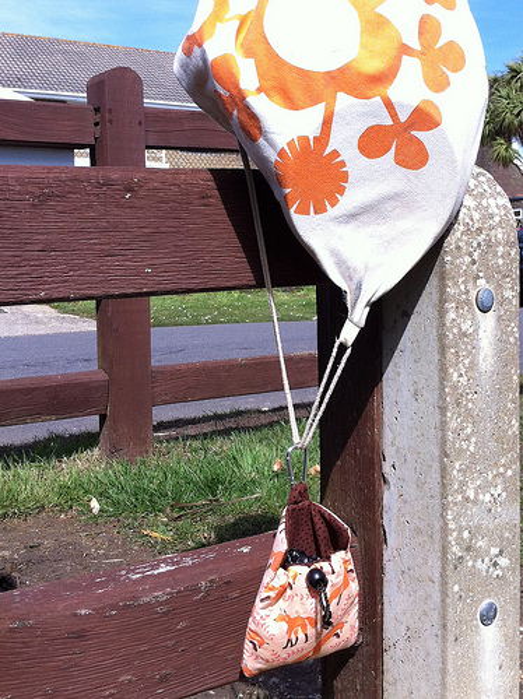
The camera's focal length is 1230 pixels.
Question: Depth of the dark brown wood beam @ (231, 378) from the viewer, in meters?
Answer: About 2.79 meters.

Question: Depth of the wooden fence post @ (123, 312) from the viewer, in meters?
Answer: About 2.56 meters.

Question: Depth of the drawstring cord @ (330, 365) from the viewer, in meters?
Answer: About 1.32 meters.

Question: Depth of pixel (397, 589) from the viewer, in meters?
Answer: About 1.39 meters.

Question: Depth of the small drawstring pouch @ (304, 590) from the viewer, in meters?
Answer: About 1.29 meters.

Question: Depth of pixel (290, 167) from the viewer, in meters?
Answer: About 1.25 meters.

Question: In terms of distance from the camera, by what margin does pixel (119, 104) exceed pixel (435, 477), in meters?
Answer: About 1.17 meters.

